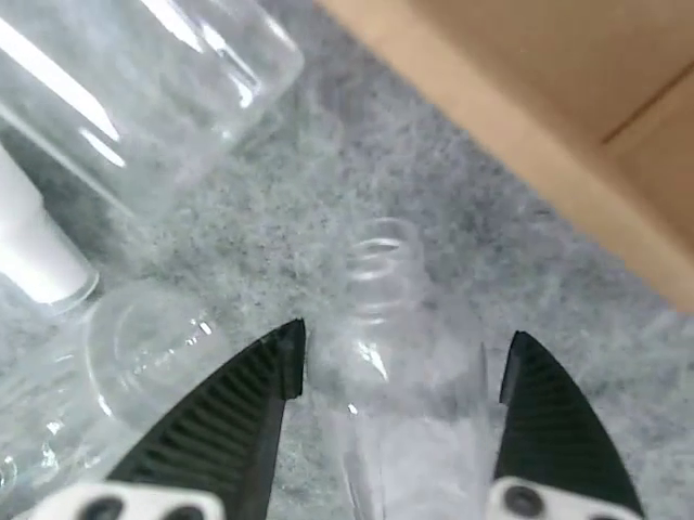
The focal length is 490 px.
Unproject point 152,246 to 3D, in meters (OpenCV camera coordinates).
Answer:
(-0.055, -0.004, 0.132)

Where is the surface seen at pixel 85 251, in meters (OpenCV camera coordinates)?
(-0.074, -0.002, 0.134)

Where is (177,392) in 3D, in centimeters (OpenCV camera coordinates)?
(-5.6, 4.1, 15.3)

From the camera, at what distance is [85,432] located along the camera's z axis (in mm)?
165

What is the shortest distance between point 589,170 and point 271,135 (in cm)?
7.6

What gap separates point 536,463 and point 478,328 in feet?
0.188

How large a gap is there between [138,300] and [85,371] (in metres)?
0.034

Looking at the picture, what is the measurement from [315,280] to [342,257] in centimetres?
1.1

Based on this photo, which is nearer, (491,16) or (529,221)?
(491,16)

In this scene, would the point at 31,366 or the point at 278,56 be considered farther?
the point at 31,366

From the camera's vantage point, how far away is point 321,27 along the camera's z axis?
10.5cm

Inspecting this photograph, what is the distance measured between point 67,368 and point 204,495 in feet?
0.333

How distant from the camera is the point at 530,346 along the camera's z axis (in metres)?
0.120

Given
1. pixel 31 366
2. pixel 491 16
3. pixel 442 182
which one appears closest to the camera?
pixel 491 16

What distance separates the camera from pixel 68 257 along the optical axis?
0.128 meters

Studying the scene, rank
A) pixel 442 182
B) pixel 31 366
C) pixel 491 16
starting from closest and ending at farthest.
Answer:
pixel 491 16
pixel 442 182
pixel 31 366

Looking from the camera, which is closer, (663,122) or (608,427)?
(663,122)

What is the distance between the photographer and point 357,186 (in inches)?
4.79

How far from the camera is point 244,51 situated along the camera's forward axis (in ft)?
0.352

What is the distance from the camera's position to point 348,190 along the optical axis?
0.122 m

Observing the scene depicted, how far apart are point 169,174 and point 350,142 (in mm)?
46

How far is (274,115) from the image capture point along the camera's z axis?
11.4 cm

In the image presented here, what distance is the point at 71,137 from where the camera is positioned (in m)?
0.119
